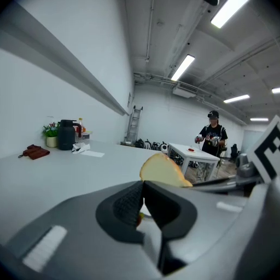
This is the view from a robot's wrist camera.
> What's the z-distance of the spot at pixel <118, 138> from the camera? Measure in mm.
2548 mm
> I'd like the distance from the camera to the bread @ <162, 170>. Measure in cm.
17.1 cm
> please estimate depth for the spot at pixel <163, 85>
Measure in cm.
317.1 cm
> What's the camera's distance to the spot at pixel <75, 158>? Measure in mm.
405 mm
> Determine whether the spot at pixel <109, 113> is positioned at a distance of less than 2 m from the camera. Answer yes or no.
Yes
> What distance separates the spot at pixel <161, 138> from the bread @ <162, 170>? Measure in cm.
340.1 cm
